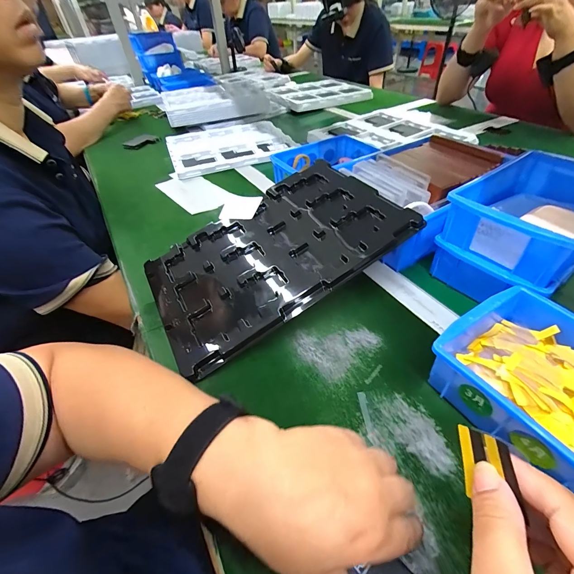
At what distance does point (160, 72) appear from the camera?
149.1cm

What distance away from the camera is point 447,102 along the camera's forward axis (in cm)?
96.7

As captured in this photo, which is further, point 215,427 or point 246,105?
point 246,105

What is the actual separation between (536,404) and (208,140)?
96.3 centimetres

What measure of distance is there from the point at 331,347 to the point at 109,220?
0.521 m

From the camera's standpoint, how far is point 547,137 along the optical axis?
0.764 metres

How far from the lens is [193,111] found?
0.916 metres

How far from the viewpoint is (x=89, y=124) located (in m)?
1.006

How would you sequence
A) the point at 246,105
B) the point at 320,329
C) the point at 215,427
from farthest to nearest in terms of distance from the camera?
the point at 246,105
the point at 320,329
the point at 215,427

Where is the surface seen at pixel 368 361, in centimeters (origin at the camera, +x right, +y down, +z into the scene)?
(8.8, 8.1, 32.8)

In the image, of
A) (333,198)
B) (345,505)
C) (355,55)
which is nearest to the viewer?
(345,505)

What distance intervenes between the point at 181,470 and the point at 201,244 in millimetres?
338

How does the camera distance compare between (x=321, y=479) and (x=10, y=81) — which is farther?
(x=10, y=81)

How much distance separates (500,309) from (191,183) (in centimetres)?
64.2

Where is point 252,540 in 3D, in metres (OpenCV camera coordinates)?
(-0.018, 0.134, 0.159)

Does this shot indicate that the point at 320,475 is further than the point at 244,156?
No

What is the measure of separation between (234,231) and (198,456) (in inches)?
13.25

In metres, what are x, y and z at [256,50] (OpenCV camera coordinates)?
(-0.212, -1.642, 2.084)

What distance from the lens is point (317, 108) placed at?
1.066 m

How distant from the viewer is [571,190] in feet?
1.300

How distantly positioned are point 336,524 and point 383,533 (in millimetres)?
29

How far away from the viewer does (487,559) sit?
0.126m

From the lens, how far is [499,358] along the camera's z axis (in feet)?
0.915
